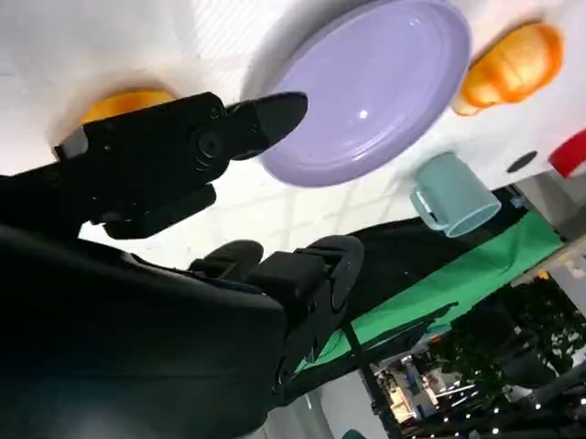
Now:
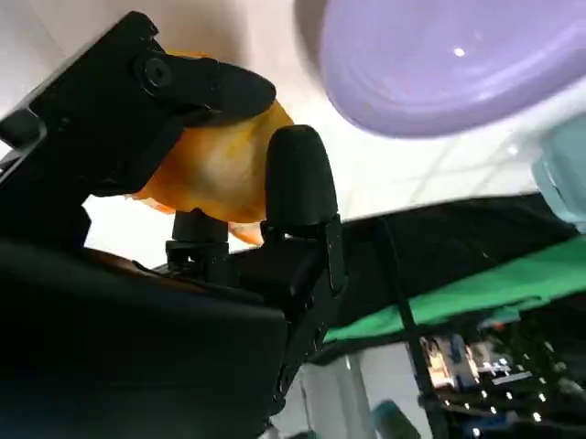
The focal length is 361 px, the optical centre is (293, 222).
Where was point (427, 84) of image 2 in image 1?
[323, 150]
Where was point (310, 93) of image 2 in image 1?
[248, 164]
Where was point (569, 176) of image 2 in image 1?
[434, 199]
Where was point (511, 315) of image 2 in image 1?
[445, 329]
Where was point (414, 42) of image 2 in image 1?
[310, 128]
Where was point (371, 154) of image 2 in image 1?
[296, 200]
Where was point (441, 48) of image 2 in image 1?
[327, 129]
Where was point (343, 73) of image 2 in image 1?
[269, 151]
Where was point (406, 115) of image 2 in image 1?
[313, 171]
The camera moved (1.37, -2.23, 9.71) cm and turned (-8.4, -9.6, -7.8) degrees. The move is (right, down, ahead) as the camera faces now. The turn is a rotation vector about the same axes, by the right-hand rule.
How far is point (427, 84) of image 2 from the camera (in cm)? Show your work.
In image 1: (323, 150)
Lens distortion: small
With the camera's turn undone = (323, 150) rotated by (8.4, 9.6, 7.8) degrees = (402, 99)
Parallax in x = 402 - 427 = -25 px
Pixels from centre = 402 - 293 = 109 px
Depth = (focal length * move right - pixels from centre * move ahead) / parallax = (361 * 1.37 - 109 * 9.71) / (-25) = (494.57 - 1058.39) / (-25) = -563.82 / (-25) = 22.6 cm
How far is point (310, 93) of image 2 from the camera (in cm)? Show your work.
In image 1: (248, 164)
Lens distortion: small
With the camera's turn undone = (248, 164) rotated by (8.4, 9.6, 7.8) degrees = (320, 107)
Parallax in y = 107 - 93 = 14 px
Pixels from centre = 107 - 222 = -115 px
Depth = (focal length * move down - pixels from centre * move ahead) / parallax = (361 * (-2.23) - (-115) * 9.71) / 14 = (-805.03 - (-1116.65)) / 14 = 311.62 / 14 = 22.3 cm
